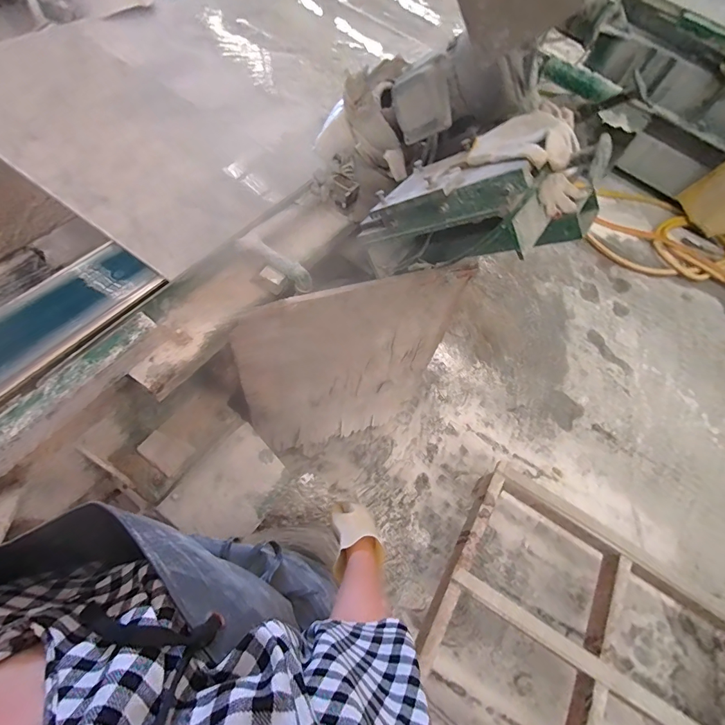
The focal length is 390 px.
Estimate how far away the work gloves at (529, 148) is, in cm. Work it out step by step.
Endpoints: (473, 142), (577, 209)
Real size ~ 18.8 cm
Size in the image = sqrt((577 - 473)**2 + (209 - 142)**2) = 124 px
Depth = focal length * real size / size in the image = 390 * 18.8 / 124 = 59.1 cm
